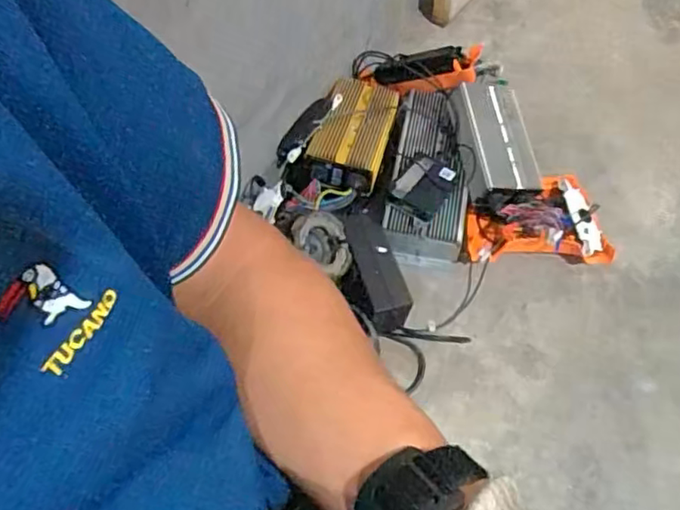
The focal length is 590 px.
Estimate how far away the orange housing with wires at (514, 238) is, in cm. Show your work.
Endpoints: (462, 247), (615, 250)
Physical size ≈ 26.8 cm
Apparent size = √((615 − 462)² + (250 − 247)²) = 153 px
Distance from the camera = focal length × physical size ÷ apparent size = 590 × 26.8 ÷ 153 = 103.3 cm
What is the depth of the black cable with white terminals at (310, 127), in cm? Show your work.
Endpoints: (336, 93), (278, 167)
Physical size ≈ 16.1 cm
Apparent size = √((336 − 278)² + (167 − 93)²) = 94 px
Distance from the camera = focal length × physical size ÷ apparent size = 590 × 16.1 ÷ 94 = 101.1 cm
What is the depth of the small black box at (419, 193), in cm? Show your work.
Endpoints: (440, 161), (407, 211)
Physical size ≈ 10.0 cm
Apparent size = √((440 − 407)² + (211 − 161)²) = 60 px
Distance from the camera = focal length × physical size ÷ apparent size = 590 × 10.0 ÷ 60 = 98.3 cm
